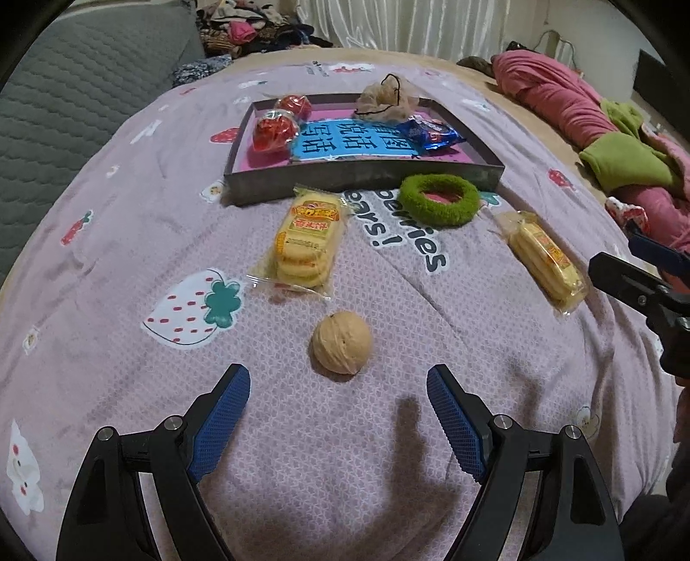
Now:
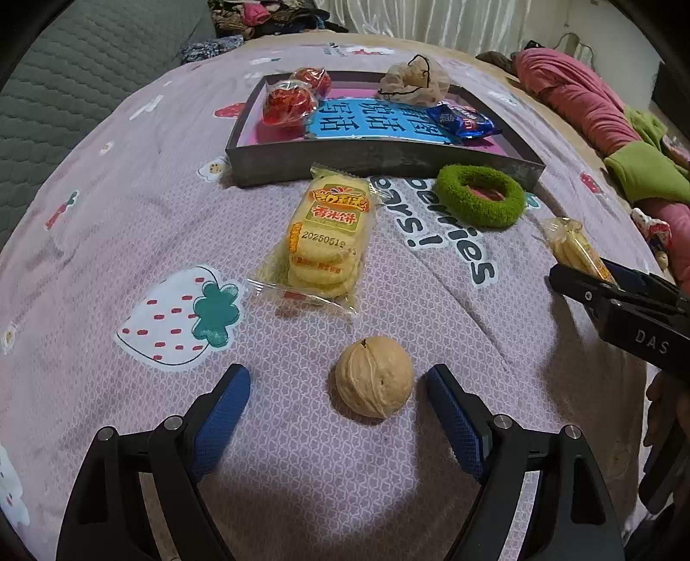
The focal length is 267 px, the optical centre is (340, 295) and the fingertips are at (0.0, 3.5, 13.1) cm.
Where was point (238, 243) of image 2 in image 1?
[238, 250]
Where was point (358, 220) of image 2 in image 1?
[328, 228]
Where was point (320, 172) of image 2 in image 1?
[301, 191]
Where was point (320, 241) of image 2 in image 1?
[300, 244]
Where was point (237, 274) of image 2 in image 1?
[238, 274]
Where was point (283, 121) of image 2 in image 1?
[270, 147]
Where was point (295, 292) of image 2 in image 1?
[282, 283]
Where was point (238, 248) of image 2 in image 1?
[238, 254]
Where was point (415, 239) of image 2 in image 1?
[379, 240]
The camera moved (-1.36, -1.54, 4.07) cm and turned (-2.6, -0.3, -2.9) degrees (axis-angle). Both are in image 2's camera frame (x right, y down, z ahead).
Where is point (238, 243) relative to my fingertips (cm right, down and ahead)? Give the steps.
Match in image 1: (238, 250)
Lens distortion: too large to triangulate
Estimated depth ≈ 15.5 cm
Right of the camera ≈ -6.3 cm
Down from the camera ≈ -3.2 cm
Offset = (right, down, depth) − fingertips = (-6.3, -3.2, 15.5) − (0.0, 3.5, 13.1) = (-6.3, -6.7, 2.4) cm
Between the fingers? no
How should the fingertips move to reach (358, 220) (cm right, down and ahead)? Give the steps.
Match in image 1: (328, 228)
Lens distortion: small
Without the rotation = (328, 228) rotated by (2.6, 0.3, 2.9) degrees = (333, 214)
Shift in x = 333 − 358 = -25 px
Pixels from centre = 333 − 340 = -7 px
Depth = (focal length × move right − pixels from centre × move ahead) / shift = (267 × (-1.36) − (-7) × 4.07) / (-25) = (-363.12 − (-28.49)) / (-25) = -334.63 / (-25) = 13.4 cm
Right of the camera = (x − centre x) × depth / focal length = (358 − 340) × 13.4 / 267 = 0.9 cm
Down from the camera = (y − centre y) × depth / focal length = (220 − 295) × 13.4 / 267 = -3.8 cm
Offset = (right, down, depth) − fingertips = (0.9, -3.8, 13.4) − (0.0, 3.5, 13.1) = (0.9, -7.3, 0.3) cm
Between the fingers? no
